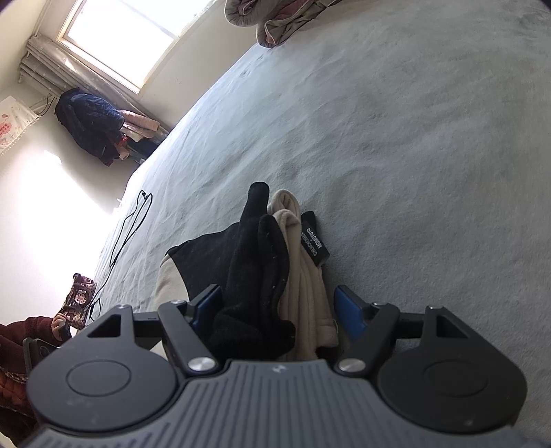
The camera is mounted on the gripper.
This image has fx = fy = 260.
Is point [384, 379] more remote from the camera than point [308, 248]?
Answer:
no
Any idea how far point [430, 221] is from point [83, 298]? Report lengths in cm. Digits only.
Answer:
129.7
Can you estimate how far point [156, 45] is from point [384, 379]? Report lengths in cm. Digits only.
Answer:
277.5
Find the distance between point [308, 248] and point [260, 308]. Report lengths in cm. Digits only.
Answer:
5.7
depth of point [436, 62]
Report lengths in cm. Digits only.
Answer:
16.8
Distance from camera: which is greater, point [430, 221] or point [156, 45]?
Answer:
point [156, 45]
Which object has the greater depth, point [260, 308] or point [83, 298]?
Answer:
point [83, 298]
